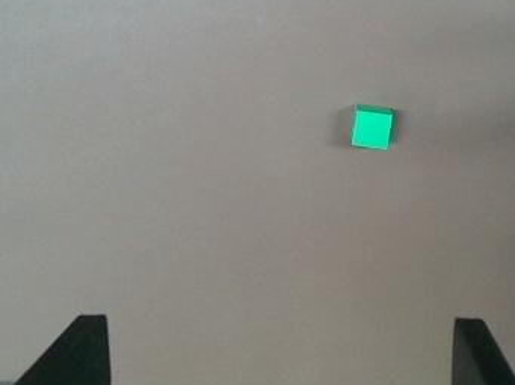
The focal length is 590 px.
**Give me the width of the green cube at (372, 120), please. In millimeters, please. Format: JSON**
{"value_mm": 37}

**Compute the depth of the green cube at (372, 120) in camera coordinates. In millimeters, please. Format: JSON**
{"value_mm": 569}

